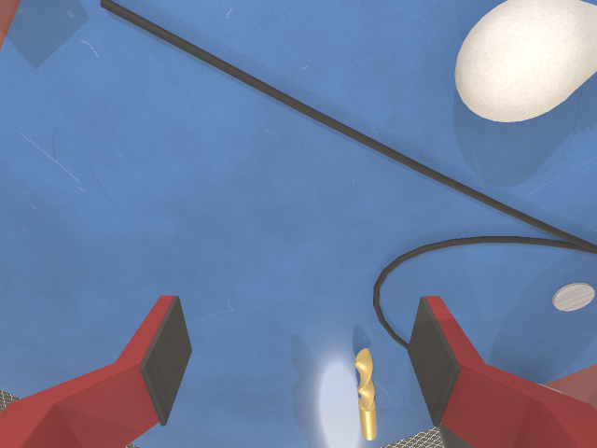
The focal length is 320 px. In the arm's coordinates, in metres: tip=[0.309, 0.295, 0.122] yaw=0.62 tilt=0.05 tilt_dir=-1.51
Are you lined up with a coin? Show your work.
Coin: pixel (573, 297)
Where the gripper would land: (303, 215)
Gap right in the image ≈ 0.147 m
Gap up in the image ≈ -0.047 m
Image right, in the arm's axes = (cos(yaw), sin(yaw)) = (cos(0.62), sin(0.62)) = (0.814, 0.581)
Image up, in the arm's axes = (-sin(yaw), cos(yaw)) = (-0.581, 0.814)
Move = gap right × image right + gap up × image up = 0.147 × (0.814, 0.581) + (-0.047) × (-0.581, 0.814) = (0.147, 0.047) m
Target = tip + move = (0.309, 0.295) + (0.147, 0.047) = (0.456, 0.342) m
Length of the move = √(0.147² + 0.047²) = 0.154 m
Lined up (within 0.02 m)? 0.154 ≥ 0.02, so no
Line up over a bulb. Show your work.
Bulb: pixel (527, 58)
Where the gripper would land: (303, 215)
Gap right in the image ≈ 0.060 m
Gap up in the image ≈ 0.070 m
Image right, in the arm's axes = (cos(yaw), sin(yaw)) = (cos(0.62), sin(0.62)) = (0.814, 0.581)
Image up, in the arm's axes = (-sin(yaw), cos(yaw)) = (-0.581, 0.814)
Move = gap right × image right + gap up × image up = 0.060 × (0.814, 0.581) + 0.070 × (-0.581, 0.814) = (0.008, 0.092) m
Target = tip + move = (0.309, 0.295) + (0.008, 0.092) = (0.317, 0.387) m
Length of the move = √(0.008² + 0.092²) = 0.092 m
Lined up to begin with (within 0.02 m)? 0.092 ≥ 0.02, so no
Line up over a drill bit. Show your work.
Drill bit: pixel (367, 395)
Where the gripper would land: (303, 215)
Gap right in the image ≈ 0.045 m
Gap up in the image ≈ -0.137 m
Image right, in the arm's axes = (cos(yaw), sin(yaw)) = (cos(0.62), sin(0.62)) = (0.814, 0.581)
Image up, in the arm's axes = (-sin(yaw), cos(yaw)) = (-0.581, 0.814)
Move = gap right × image right + gap up × image up = 0.045 × (0.814, 0.581) + (-0.137) × (-0.581, 0.814) = (0.116, -0.085) m
Target = tip + move = (0.309, 0.295) + (0.116, -0.085) = (0.425, 0.210) m
Length of the move = √(0.116² + (-0.085)²) = 0.144 m
Lined up to begin with (within 0.02 m)? 0.144 ≥ 0.02, so no
